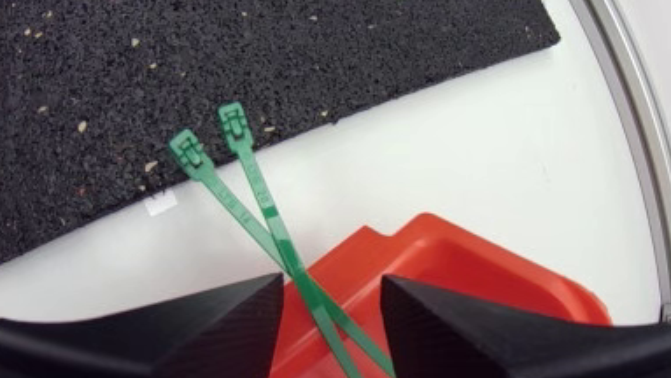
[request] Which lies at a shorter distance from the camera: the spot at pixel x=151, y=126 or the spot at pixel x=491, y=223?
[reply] The spot at pixel x=151, y=126.
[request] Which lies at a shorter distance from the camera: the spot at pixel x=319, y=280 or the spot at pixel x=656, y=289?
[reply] The spot at pixel x=319, y=280.
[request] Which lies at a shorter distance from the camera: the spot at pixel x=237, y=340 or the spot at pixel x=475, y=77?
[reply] The spot at pixel x=237, y=340.
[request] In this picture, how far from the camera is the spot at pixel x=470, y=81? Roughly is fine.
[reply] 10 inches.
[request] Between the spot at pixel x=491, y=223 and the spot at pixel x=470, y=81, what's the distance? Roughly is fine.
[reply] 4 inches.
